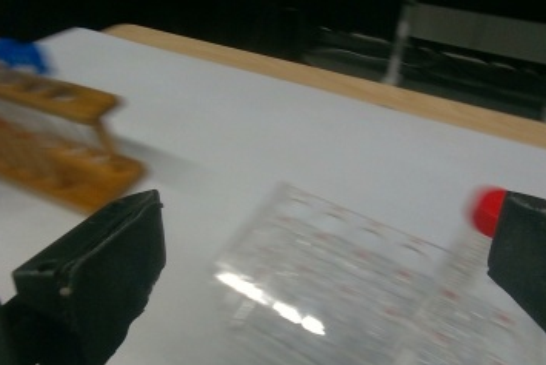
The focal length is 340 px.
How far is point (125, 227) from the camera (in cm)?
6.9
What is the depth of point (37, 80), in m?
0.27
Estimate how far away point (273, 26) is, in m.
1.56
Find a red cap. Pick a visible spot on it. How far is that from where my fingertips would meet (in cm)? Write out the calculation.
Where the fingertips would meet: at (318, 204), depth ~ 11.2 cm
Red cap: at (485, 211), depth ~ 13.1 cm
Ahead = object depth - fingertip depth = 13.1 - 11.2 = 1.9 cm
Right of the fingertips ~ 6.7 cm
Down from the fingertips ~ 0.4 cm
Straight-line distance = sqrt(ahead**2 + right**2 + down**2) = sqrt(1.9**2 + 6.7**2 + 0.4**2) = 7.0 cm
